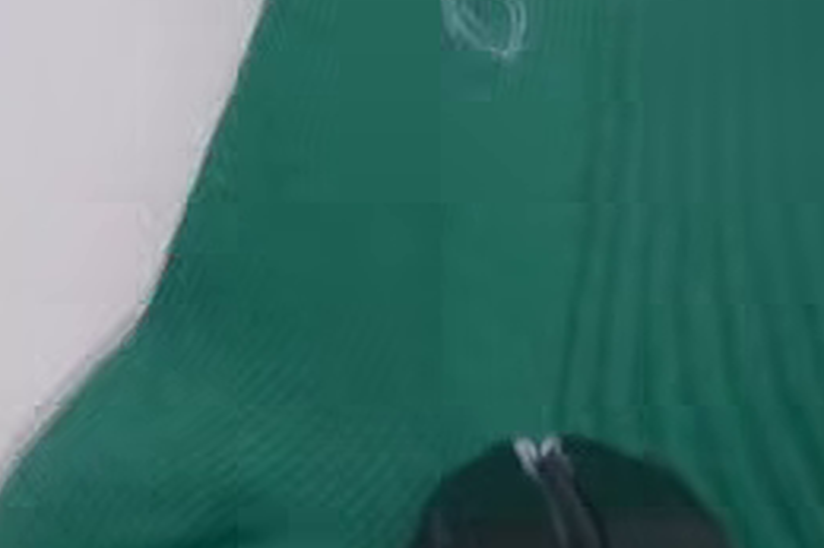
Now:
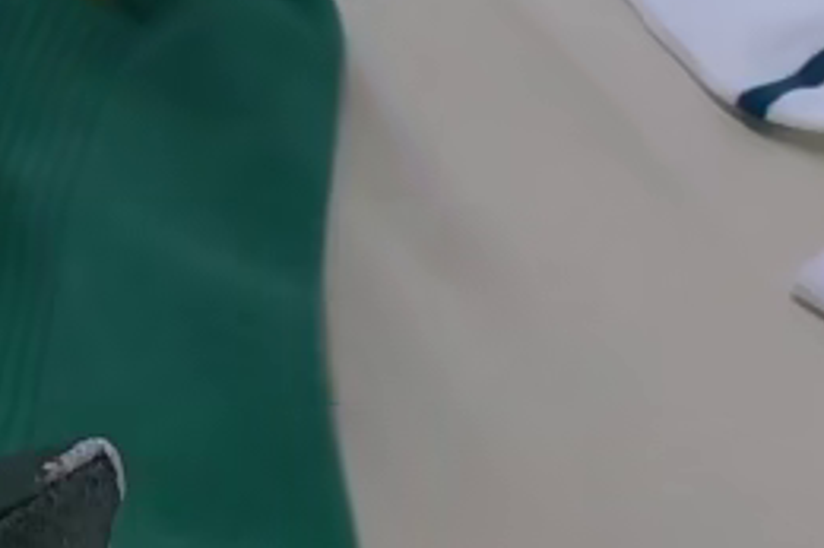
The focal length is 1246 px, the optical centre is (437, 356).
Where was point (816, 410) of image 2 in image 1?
out of view
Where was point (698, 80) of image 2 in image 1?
out of view
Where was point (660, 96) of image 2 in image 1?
out of view
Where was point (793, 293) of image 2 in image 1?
out of view
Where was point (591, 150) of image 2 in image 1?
out of view
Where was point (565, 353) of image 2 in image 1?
out of view
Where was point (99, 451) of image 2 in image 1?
on the gripper
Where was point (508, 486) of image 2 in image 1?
out of view
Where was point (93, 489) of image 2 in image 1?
on the gripper
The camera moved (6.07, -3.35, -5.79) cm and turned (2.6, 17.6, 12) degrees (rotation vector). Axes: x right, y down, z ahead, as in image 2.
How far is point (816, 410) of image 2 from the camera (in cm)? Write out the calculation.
Same point in image 1: out of view, so can't triangulate
Estimated depth: about 22.6 cm
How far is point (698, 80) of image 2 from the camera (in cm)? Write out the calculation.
Same point in image 1: out of view, so can't triangulate
Estimated depth: about 28.3 cm
